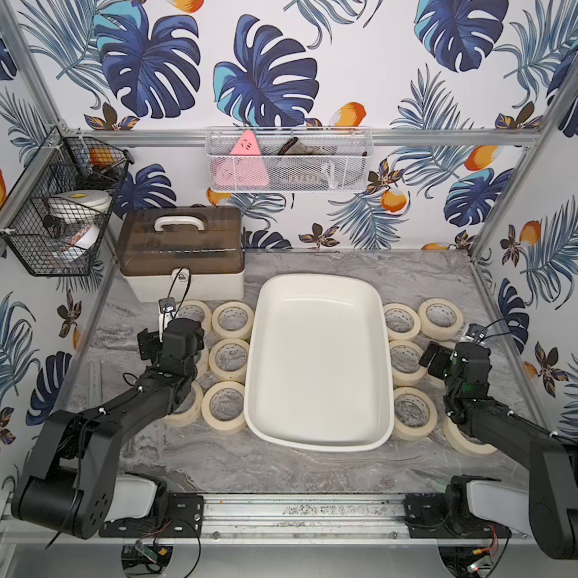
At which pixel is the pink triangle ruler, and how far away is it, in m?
(244, 169), 0.886 m
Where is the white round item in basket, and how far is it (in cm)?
(76, 206), 80.4 cm
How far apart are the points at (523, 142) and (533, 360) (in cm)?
55.7
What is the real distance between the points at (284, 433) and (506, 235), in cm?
85.9
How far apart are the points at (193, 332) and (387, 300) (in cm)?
62.9
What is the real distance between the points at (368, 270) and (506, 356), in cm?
44.2
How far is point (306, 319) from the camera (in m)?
1.063
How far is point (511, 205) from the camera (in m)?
1.091
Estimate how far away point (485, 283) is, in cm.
121.4
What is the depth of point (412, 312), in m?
1.044
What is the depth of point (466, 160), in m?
1.018
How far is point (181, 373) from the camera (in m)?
0.710
